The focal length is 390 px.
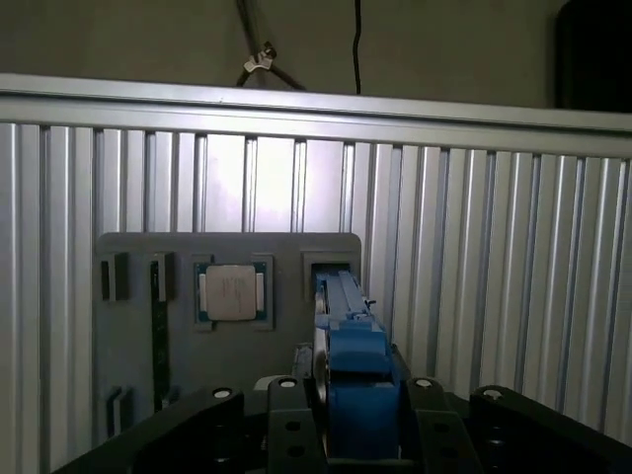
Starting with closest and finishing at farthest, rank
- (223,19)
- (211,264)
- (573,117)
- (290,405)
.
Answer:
1. (290,405)
2. (211,264)
3. (573,117)
4. (223,19)

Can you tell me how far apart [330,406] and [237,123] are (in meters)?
0.242

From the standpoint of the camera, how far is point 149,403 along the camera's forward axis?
0.309 meters

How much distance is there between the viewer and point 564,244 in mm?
330

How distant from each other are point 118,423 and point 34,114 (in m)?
0.244

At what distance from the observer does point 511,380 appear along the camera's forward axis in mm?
335

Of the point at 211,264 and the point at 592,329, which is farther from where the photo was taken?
the point at 592,329

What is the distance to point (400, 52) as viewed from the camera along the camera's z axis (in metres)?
1.044

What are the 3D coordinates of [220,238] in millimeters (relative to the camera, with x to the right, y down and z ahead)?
(-74, -3, 301)

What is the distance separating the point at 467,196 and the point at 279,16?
0.912 meters

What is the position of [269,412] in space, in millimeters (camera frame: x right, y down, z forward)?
(-12, 44, 100)

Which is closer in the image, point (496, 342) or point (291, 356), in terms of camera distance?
point (291, 356)

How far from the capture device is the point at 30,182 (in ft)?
0.983

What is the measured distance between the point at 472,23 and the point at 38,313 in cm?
118.8

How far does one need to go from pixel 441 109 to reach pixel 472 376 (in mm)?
226

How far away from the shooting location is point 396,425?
0.118m

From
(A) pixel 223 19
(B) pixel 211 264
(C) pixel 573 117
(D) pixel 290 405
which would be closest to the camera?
(D) pixel 290 405

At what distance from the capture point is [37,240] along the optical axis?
0.303 meters

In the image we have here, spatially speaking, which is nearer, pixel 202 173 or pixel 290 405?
pixel 290 405

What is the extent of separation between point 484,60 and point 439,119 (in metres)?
0.922

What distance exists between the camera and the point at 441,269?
0.324 meters

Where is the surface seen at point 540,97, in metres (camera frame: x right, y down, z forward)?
(0.624, -0.403, 1.075)

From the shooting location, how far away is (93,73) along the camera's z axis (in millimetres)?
1000
